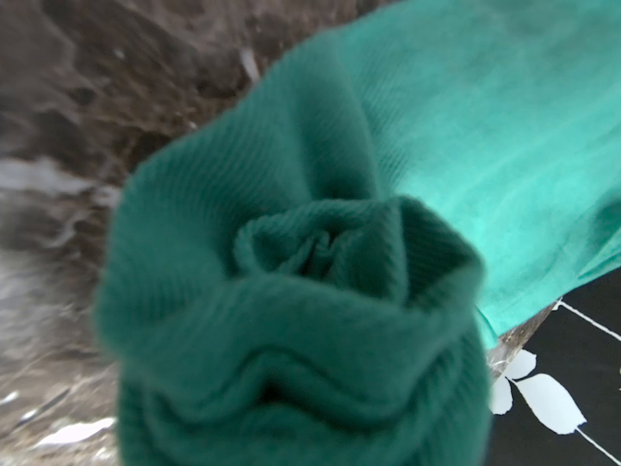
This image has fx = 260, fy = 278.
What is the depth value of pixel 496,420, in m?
Pixel 496,420 sits about 0.557 m away.
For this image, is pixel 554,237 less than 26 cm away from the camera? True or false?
true
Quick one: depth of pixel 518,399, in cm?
The camera is 54.4 cm from pixel 518,399.
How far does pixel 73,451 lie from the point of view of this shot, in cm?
That's 8.8 cm.
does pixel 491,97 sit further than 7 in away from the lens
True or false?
false
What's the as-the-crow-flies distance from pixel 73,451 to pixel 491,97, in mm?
roughly 186 mm
